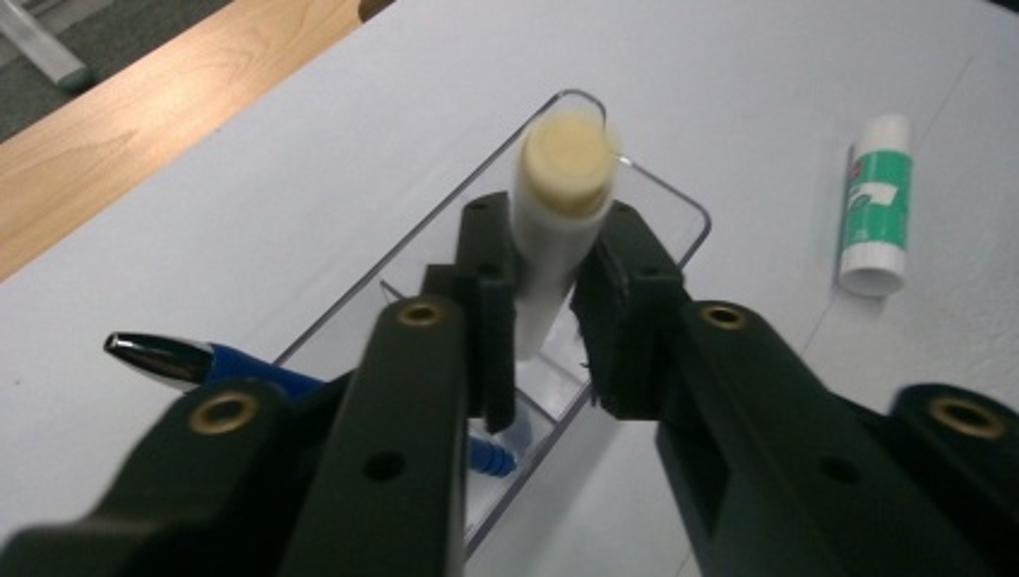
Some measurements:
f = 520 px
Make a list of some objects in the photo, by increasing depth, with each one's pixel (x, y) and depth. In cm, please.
- blue pen: [181, 364]; 9.6 cm
- clear plastic tray: [551, 388]; 22.2 cm

